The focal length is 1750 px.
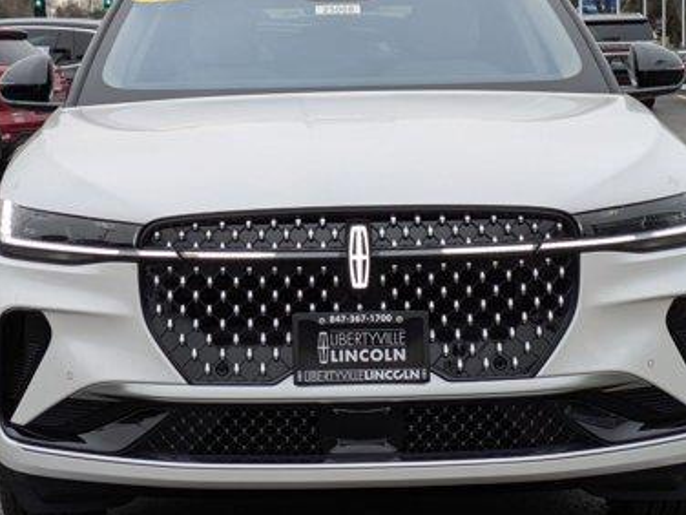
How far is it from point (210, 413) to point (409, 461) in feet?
1.54

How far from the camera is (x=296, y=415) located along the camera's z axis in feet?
13.3

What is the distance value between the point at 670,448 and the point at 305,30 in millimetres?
2064

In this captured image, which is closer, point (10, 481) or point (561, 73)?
point (10, 481)

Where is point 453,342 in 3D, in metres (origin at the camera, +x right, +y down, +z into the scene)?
(0.25, 0.20, 4.06)

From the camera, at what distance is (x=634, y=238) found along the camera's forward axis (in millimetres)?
4129

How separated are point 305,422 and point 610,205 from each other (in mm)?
875

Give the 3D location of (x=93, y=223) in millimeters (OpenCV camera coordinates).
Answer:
(-585, -79, 4105)

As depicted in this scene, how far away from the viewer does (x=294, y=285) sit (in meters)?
4.05

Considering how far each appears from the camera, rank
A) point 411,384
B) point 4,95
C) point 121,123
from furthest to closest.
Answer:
point 4,95 → point 121,123 → point 411,384

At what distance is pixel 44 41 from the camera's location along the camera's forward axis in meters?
19.1

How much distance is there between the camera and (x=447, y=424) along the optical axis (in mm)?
4075

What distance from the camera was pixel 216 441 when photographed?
4.07 metres

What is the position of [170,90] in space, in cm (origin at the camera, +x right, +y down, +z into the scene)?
(-53, -51, 537)

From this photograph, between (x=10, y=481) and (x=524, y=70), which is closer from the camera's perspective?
(x=10, y=481)

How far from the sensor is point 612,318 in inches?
161

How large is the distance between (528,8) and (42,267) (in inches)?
88.9

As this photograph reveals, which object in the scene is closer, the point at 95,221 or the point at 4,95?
the point at 95,221

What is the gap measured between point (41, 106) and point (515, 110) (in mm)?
1953

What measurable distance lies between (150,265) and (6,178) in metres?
0.70

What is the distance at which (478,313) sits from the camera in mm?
4065

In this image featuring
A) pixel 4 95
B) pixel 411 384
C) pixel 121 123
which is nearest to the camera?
pixel 411 384

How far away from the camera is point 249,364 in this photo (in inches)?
158
